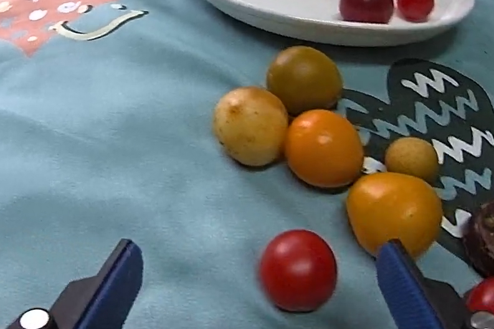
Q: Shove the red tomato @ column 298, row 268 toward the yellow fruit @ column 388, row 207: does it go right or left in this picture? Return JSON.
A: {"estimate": "right"}
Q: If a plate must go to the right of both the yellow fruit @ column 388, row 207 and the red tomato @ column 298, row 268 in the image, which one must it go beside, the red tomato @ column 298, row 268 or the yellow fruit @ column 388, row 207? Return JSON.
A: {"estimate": "the yellow fruit"}
